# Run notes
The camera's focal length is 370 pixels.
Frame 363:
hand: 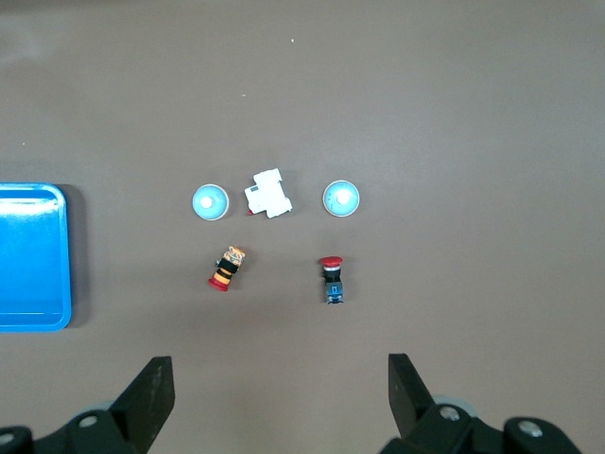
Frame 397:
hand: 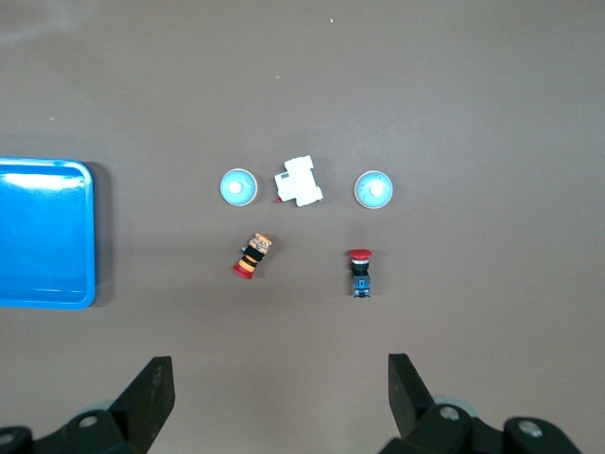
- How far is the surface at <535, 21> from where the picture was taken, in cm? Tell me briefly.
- About 59.4 cm from the camera.
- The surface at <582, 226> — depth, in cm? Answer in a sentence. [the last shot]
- It's roughly 62.8 cm from the lens.
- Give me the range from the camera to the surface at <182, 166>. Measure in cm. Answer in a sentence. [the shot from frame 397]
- Its depth is about 64.2 cm.
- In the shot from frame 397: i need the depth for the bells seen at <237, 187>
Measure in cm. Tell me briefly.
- 60.0 cm.
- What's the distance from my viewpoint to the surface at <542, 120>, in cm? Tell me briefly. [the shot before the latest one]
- Roughly 64.8 cm from the viewpoint.
